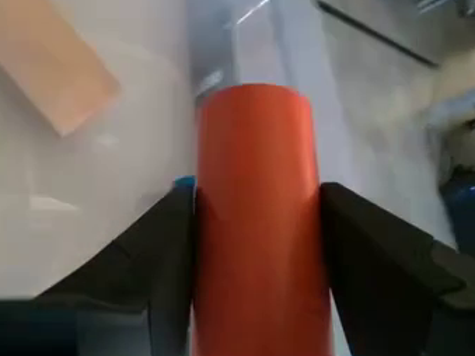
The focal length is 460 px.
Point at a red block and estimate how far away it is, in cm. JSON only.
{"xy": [259, 206], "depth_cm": 9.3}
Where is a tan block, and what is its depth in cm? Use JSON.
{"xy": [34, 51], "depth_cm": 16.6}
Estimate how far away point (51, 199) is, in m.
0.181
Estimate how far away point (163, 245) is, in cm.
7.4
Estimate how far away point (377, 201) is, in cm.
199.1
